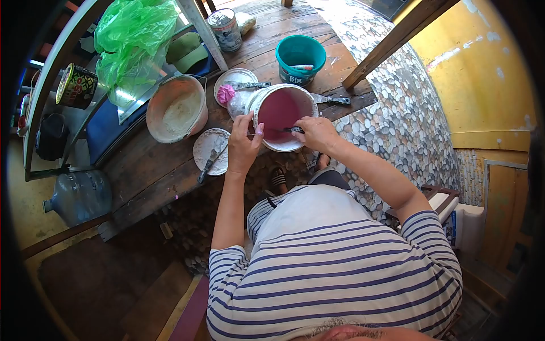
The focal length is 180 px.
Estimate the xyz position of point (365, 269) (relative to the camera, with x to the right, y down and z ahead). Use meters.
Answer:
(0.119, 0.134, 0.184)

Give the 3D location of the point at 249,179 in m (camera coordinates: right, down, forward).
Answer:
(-0.211, 0.080, 1.372)

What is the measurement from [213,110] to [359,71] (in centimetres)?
56.5

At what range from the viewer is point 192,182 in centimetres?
66.0

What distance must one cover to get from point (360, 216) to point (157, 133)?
64.5 cm

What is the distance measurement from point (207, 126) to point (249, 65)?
0.306 meters

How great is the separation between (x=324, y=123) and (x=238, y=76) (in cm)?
43.1

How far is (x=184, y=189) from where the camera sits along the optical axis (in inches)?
26.12

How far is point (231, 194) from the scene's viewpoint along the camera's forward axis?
15.80 inches

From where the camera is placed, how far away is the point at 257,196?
135.4 centimetres

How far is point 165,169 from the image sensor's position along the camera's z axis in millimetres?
654

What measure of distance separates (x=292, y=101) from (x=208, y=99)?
0.335 metres

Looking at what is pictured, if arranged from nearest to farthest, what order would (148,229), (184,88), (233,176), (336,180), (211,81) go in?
(233,176)
(184,88)
(211,81)
(336,180)
(148,229)

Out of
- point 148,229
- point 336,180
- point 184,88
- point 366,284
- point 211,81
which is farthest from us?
point 148,229

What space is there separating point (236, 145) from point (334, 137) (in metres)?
0.228

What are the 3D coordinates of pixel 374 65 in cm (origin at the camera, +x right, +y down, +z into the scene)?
(30.8, -32.9, 41.3)

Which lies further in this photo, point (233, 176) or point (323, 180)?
point (323, 180)

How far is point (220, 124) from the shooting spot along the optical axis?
2.101 feet

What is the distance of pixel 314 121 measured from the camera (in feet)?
1.356

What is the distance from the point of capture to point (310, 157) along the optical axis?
1.372 m

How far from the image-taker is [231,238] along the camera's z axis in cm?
39.4

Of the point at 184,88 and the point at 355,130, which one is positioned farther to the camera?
the point at 355,130
